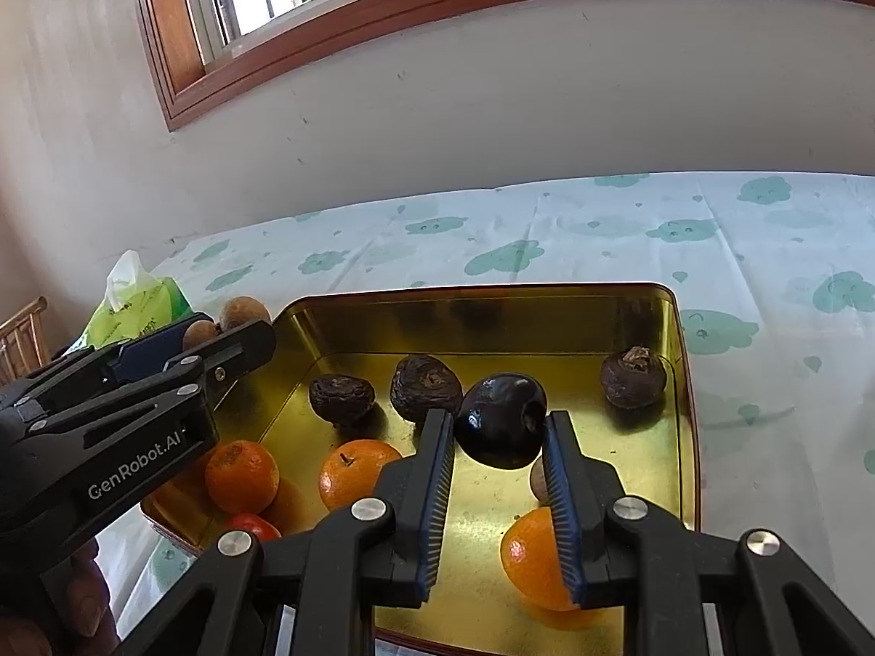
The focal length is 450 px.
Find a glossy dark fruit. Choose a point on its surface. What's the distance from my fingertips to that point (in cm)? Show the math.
Where the fingertips would meet: at (500, 434), depth ≈ 12.9 cm
Glossy dark fruit: at (505, 420), depth ≈ 11.6 cm
Ahead = object depth - fingertip depth = 11.6 - 12.9 = -1.3 cm
Right of the fingertips ≈ 0.1 cm
Down from the fingertips ≈ -0.7 cm
Distance = sqrt(ahead^2 + right^2 + down^2) = sqrt((-1.3)^2 + 0.1^2 + (-0.7)^2) = 1.5 cm
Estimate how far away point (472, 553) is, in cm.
16.9
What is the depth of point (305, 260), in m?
0.467
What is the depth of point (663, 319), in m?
0.216
